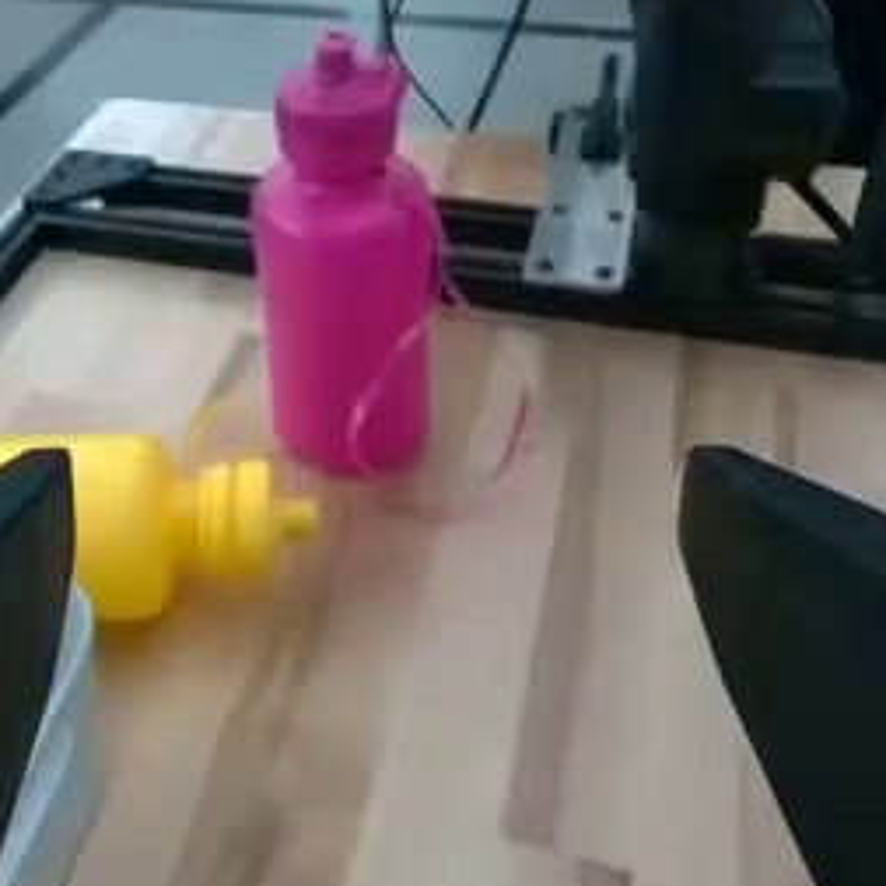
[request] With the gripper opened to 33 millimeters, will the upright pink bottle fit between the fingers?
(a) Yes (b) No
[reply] (b) No
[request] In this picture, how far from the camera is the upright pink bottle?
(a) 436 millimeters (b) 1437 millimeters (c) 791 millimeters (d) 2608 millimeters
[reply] (a) 436 millimeters
